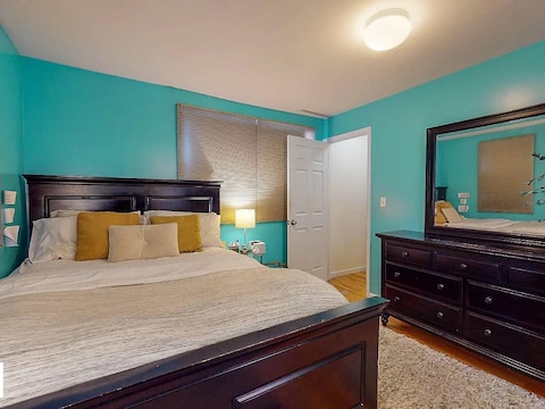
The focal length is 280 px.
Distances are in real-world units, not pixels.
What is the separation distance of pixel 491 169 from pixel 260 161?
2522mm

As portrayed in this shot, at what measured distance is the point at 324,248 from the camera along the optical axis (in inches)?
162

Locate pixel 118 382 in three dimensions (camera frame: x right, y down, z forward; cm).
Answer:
(-42, 49, 78)

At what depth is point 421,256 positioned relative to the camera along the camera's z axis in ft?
7.93

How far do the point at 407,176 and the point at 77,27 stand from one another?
3.22 meters

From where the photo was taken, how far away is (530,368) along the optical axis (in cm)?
177

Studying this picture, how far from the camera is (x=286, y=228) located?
3947 mm

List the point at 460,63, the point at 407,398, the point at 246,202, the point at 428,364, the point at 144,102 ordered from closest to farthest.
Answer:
the point at 407,398
the point at 428,364
the point at 460,63
the point at 144,102
the point at 246,202

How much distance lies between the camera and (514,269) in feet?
6.07

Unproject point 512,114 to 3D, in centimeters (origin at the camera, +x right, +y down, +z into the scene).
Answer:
(196, -73, 214)

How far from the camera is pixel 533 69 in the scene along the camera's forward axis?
207cm

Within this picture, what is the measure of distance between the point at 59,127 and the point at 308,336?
115 inches

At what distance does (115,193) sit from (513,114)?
3.61m

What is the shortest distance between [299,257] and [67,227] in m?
2.60

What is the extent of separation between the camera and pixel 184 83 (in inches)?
117

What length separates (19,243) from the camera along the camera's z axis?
2442 millimetres

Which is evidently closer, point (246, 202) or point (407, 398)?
point (407, 398)

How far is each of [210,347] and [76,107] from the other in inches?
110

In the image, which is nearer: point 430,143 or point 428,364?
point 428,364

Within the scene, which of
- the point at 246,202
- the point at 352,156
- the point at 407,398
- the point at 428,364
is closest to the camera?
the point at 407,398

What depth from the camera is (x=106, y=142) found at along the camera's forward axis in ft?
9.35

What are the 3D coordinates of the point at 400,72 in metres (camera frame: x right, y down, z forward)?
(1.23, -1.27, 2.58)

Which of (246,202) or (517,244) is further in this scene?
(246,202)
